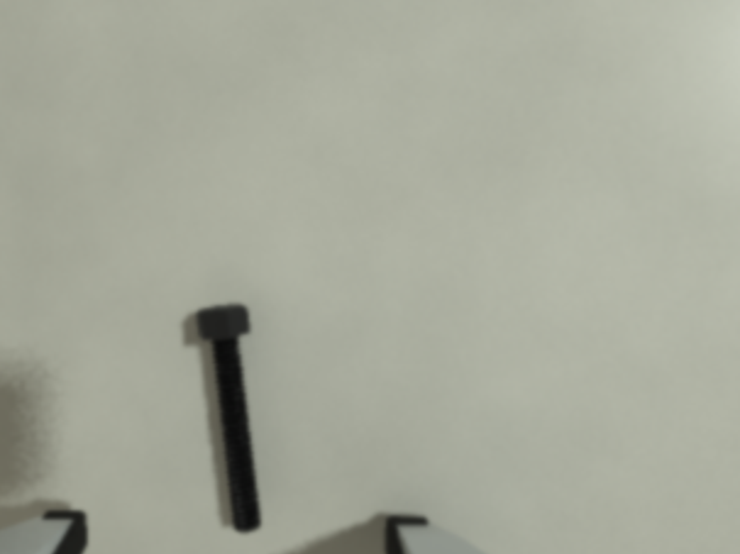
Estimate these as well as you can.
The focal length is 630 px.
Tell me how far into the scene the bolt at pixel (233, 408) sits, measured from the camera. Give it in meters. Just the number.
0.119
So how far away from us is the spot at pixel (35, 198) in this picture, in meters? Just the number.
0.126
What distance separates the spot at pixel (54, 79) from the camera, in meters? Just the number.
0.123
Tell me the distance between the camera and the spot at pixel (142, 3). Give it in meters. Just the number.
0.120
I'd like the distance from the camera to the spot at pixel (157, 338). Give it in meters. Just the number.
0.127
